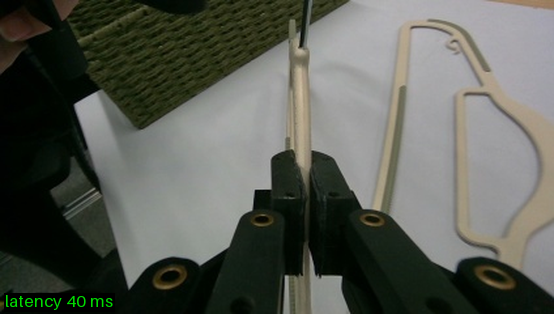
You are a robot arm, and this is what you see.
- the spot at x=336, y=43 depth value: 374 mm.
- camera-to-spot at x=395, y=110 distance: 268 mm.
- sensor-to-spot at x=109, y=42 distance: 299 mm.
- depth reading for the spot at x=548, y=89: 241 mm.
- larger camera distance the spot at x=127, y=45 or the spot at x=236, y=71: The spot at x=236, y=71.
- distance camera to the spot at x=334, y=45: 375 mm.
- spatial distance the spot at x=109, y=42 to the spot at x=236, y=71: 154 mm.
